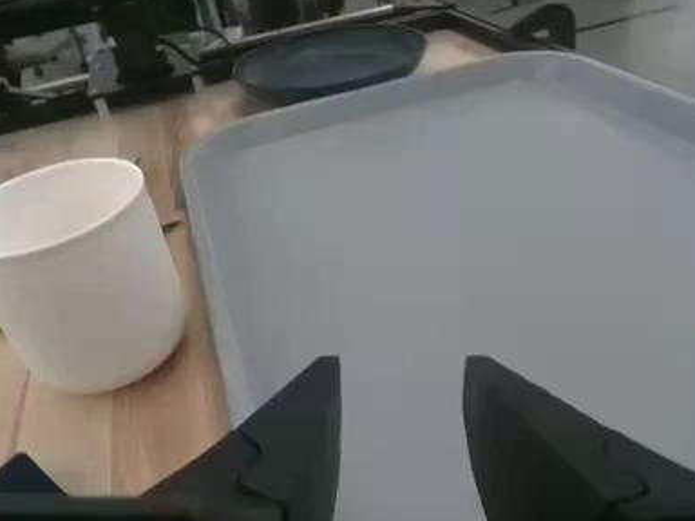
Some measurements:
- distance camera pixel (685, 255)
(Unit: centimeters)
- 31.0 centimeters
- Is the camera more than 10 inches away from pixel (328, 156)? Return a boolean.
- true
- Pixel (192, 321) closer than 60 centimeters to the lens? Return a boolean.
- true
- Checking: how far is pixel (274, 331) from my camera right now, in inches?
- 12.0 inches
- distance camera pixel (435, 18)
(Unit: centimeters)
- 72.2 centimeters
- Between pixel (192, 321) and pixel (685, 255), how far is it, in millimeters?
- 267 millimeters
